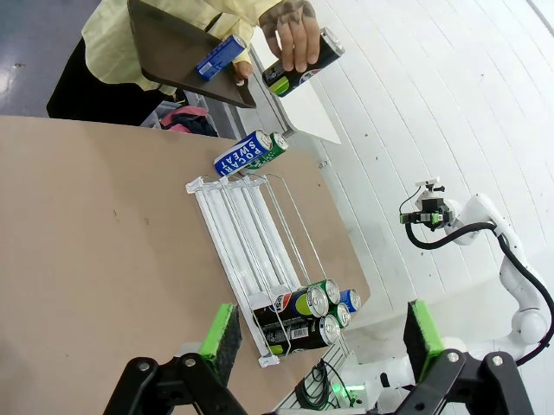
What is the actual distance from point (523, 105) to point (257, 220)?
1.92 metres

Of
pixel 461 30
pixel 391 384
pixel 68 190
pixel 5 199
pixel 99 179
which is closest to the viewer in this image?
pixel 5 199

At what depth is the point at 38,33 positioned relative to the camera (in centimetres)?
122.2

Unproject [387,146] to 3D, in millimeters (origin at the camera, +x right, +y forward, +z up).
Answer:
(744, 1989, 436)

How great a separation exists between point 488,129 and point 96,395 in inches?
86.11

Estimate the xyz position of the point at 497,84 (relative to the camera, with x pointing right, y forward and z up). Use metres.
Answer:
(1.425, 1.551, 0.822)

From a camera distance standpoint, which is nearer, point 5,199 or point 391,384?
point 5,199

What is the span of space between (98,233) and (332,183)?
1951mm

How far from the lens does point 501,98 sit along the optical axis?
154.9cm

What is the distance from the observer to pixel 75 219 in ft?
1.24

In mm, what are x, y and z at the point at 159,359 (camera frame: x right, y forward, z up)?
(-167, 396, -212)

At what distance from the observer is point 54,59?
4.251 feet

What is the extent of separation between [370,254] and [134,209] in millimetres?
1906

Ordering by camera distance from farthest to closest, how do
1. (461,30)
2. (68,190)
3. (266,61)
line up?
(461,30) > (266,61) > (68,190)

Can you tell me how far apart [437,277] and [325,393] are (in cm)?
134.5

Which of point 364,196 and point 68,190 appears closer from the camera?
point 68,190

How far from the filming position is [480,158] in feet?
5.48

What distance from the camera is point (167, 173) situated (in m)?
0.56

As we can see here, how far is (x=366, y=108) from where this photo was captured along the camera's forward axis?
2.03 m

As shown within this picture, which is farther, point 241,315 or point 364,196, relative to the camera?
point 364,196

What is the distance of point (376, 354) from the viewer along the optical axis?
210.5 cm

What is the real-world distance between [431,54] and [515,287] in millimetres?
1679

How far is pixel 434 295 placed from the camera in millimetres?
1871
